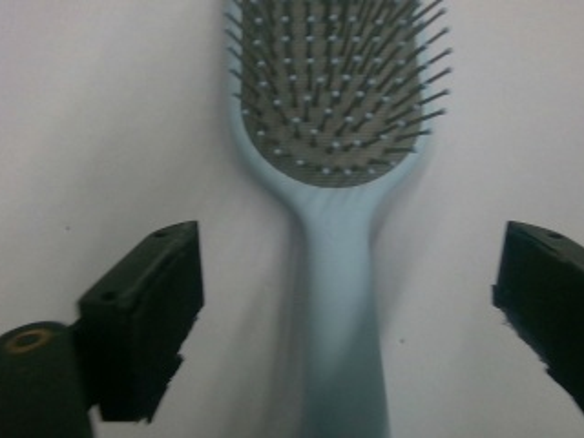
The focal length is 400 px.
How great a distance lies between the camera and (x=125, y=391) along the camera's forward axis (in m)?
0.068

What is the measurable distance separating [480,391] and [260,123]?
123mm

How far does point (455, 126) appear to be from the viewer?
0.153 meters

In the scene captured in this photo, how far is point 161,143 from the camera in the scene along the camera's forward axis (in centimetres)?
15.2

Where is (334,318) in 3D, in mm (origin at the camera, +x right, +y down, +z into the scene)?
(13, 30, 121)

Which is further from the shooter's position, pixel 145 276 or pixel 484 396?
pixel 484 396

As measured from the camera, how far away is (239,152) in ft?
0.457

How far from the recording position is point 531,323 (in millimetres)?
81

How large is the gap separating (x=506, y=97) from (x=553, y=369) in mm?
118

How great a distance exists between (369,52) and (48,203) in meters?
0.126

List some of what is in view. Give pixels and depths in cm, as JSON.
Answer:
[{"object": "brush", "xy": [336, 101], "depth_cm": 13.2}]

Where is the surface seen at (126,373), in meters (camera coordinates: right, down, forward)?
(-0.027, 0.025, 0.067)

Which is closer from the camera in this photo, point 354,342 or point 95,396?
point 95,396

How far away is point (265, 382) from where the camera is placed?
13.9cm

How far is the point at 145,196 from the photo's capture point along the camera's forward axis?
0.149 metres

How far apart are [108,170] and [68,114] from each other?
0.027 m

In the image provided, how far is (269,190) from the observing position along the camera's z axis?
0.137m

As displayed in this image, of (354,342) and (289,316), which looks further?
(289,316)
